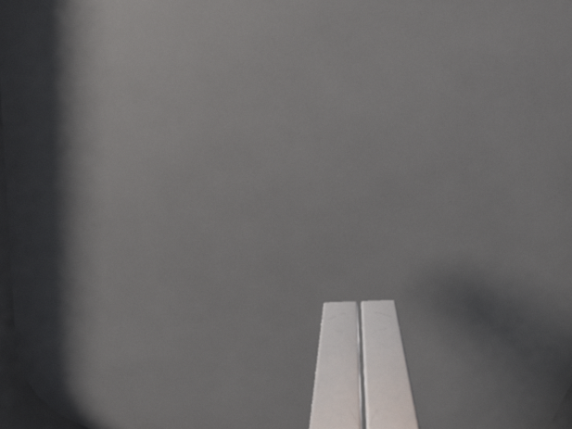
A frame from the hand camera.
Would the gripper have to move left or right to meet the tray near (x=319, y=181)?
left
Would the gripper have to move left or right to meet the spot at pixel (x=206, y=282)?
left
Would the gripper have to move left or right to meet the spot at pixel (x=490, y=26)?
right
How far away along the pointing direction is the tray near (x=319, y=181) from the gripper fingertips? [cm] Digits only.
5.0
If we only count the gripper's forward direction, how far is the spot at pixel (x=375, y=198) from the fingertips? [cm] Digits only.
5.0
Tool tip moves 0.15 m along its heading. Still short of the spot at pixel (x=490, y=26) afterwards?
no
